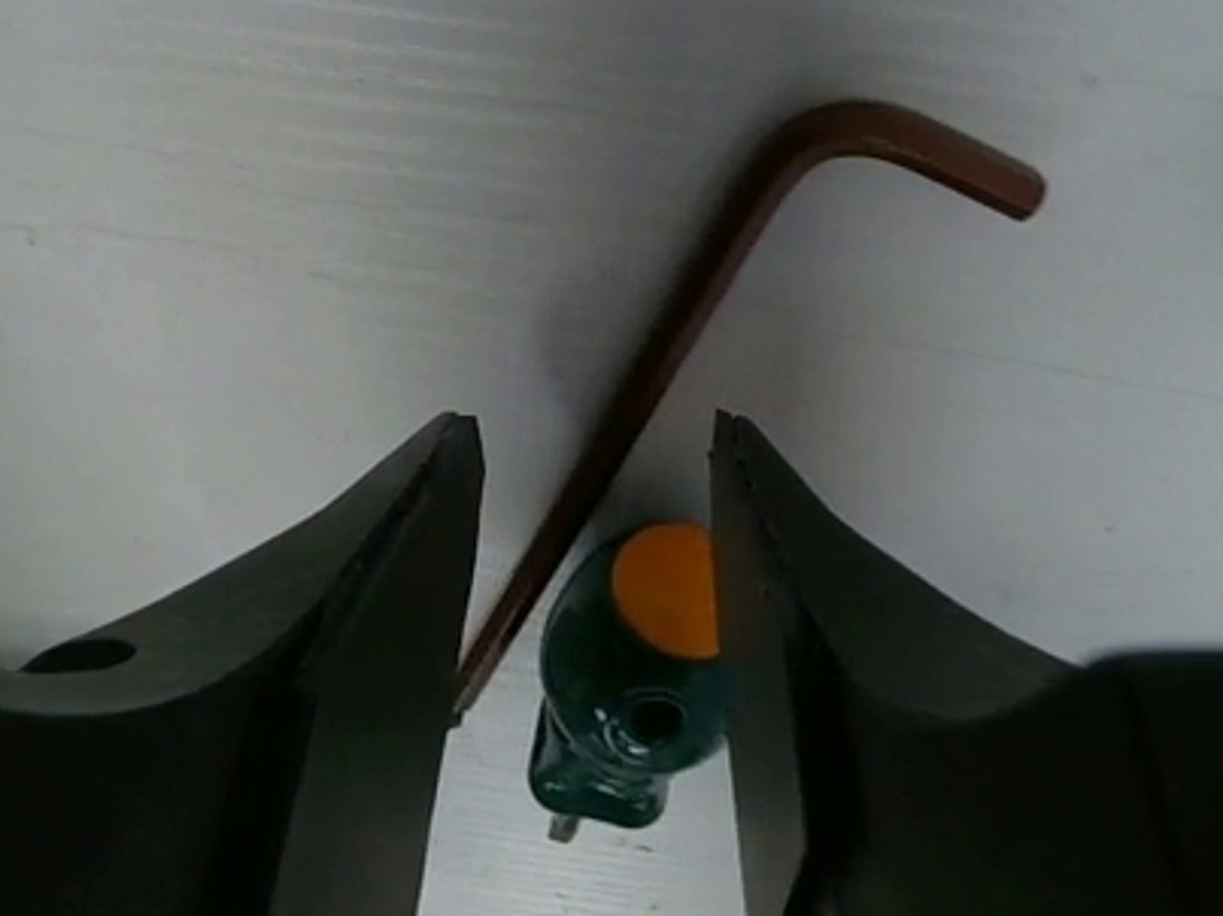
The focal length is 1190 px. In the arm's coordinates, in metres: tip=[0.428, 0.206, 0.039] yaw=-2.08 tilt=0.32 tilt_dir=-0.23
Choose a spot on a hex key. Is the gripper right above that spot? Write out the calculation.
Hex key: pixel (717, 295)
Where the gripper would land: (617, 329)
Gap right in the picture: about 0.014 m
Gap up in the picture: about 0.008 m
Picture right, in the arm's axes = (cos(yaw), sin(yaw)) = (cos(-2.08), sin(-2.08)) = (-0.487, -0.873)
Picture up, in the arm's axes = (-sin(yaw), cos(yaw)) = (0.873, -0.487)
Move = gap right * picture right + gap up * picture up = 0.014 * (-0.487, -0.873) + 0.008 * (0.873, -0.487) = (0.000, -0.016) m
Target = tip + move = (0.428, 0.206) + (0.000, -0.016) = (0.428, 0.190) m
Length of the move = sqrt(0.000^2 + (-0.016)^2) = 0.016 m
Lined up (within 0.02 m)? 0.016 < 0.02, so yes
